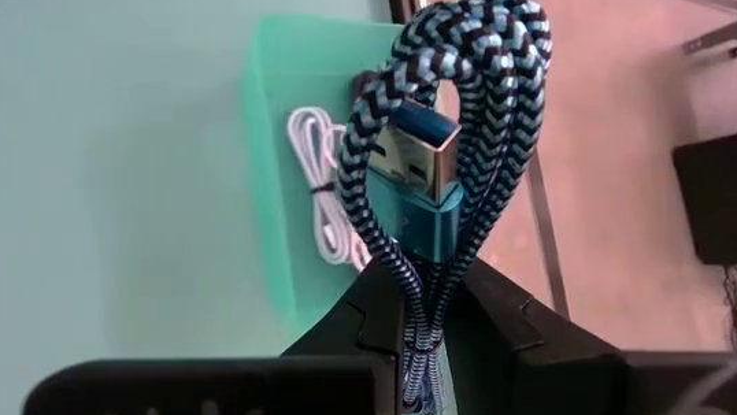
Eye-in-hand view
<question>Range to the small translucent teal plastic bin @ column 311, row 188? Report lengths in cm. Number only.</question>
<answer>30</answer>
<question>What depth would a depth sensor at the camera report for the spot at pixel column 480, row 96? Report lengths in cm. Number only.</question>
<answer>7</answer>
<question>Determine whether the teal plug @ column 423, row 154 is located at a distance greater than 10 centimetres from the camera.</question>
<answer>nope</answer>
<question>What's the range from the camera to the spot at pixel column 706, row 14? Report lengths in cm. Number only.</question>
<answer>244</answer>
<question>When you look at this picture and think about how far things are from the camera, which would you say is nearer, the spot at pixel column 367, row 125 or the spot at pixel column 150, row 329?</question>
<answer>spot at pixel column 367, row 125</answer>
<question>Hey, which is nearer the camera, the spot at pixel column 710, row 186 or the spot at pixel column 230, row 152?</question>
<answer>spot at pixel column 230, row 152</answer>
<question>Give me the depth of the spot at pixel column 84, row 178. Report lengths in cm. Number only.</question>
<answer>25</answer>
